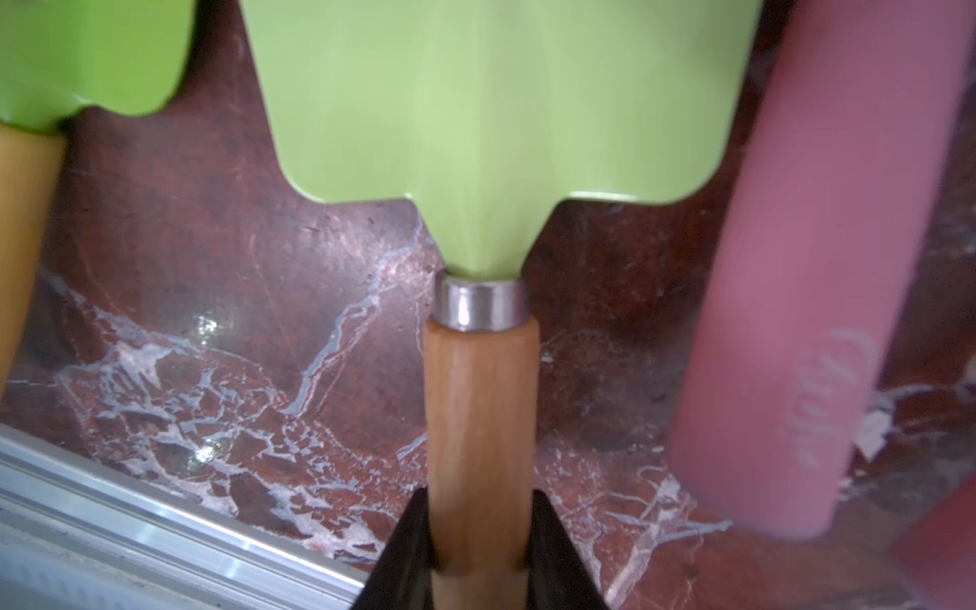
In this photo, which way should my eyes move to go from the wooden handle at (479, 367) to the pink handle at (842, 170), right or left? Answer: right
Which way does the pink handle at (842, 170) travel if it's shoved inward, toward the photo's middle, right or left? Answer: left
